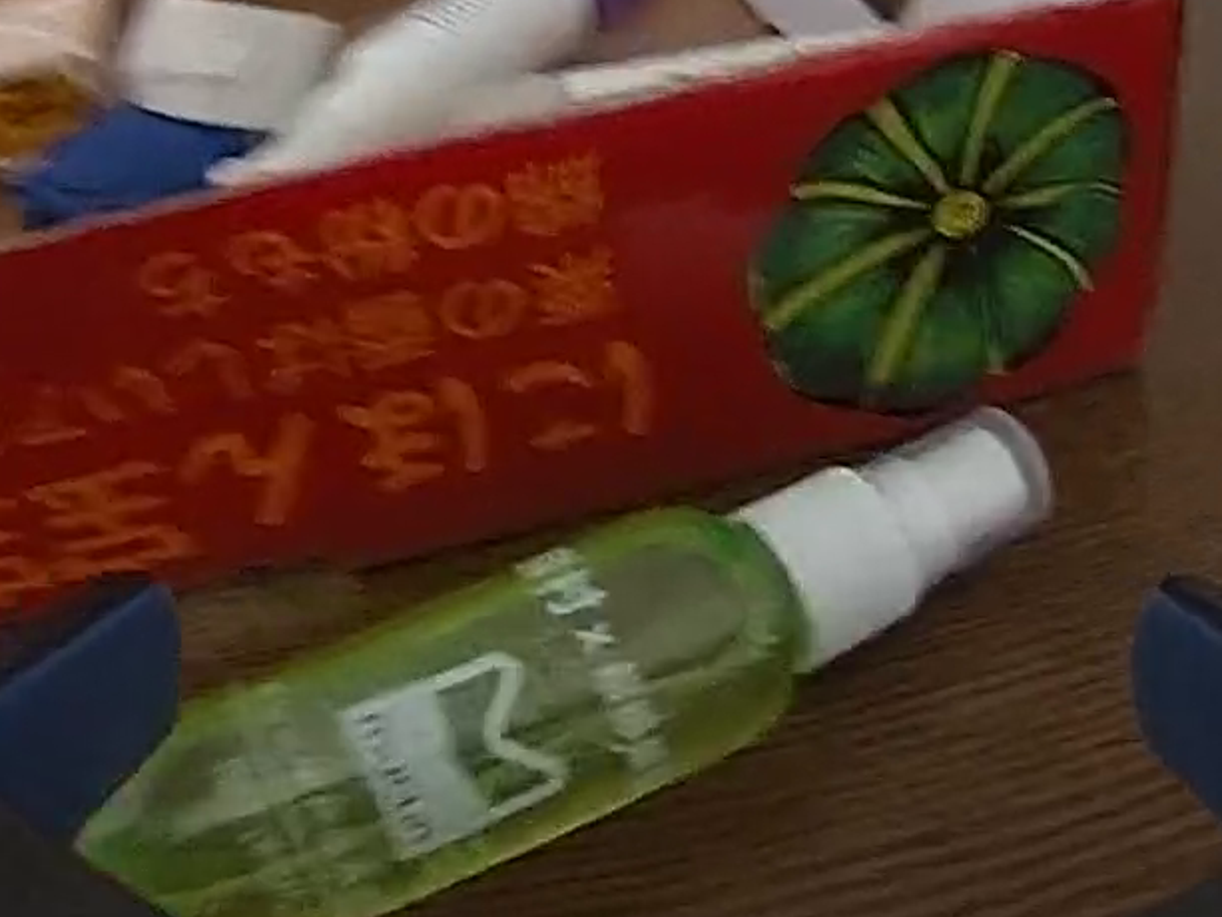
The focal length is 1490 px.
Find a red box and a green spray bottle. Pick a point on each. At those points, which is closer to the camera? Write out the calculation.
Red box: at (260, 453), depth ≈ 19.5 cm
Green spray bottle: at (519, 712), depth ≈ 15.6 cm
Comparison: 15.6 < 19.5
Answer: green spray bottle
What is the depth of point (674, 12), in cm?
37.1
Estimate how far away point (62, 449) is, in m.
0.185
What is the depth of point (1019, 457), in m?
0.191
